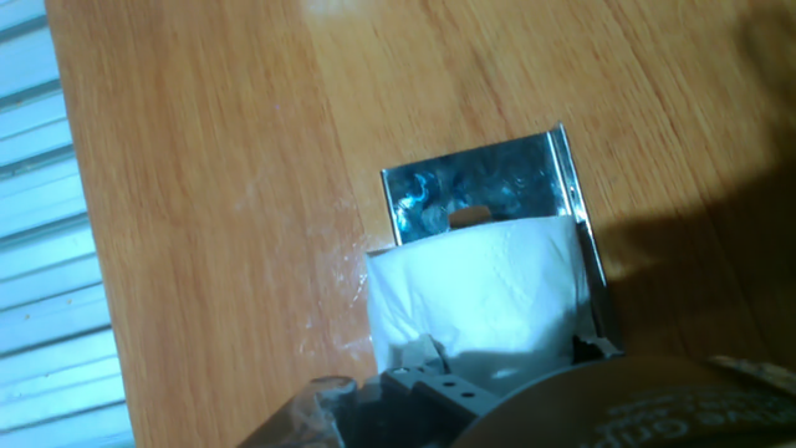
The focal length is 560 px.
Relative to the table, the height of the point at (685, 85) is 0.0 cm.
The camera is 31.2 cm above the table.
